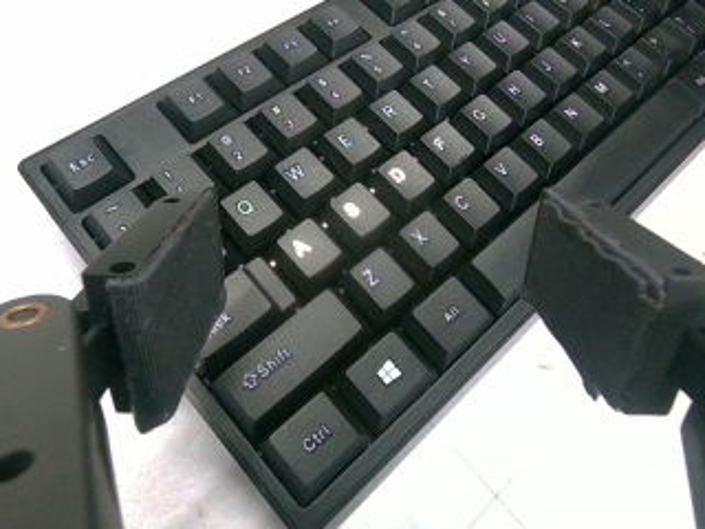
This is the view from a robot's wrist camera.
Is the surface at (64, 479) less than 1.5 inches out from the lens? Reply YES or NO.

NO

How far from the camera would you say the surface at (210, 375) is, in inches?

4.6 inches

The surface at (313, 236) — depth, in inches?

5.2 inches

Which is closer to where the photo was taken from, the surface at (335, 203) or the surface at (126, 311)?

the surface at (126, 311)

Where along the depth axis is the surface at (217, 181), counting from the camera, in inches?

5.4 inches

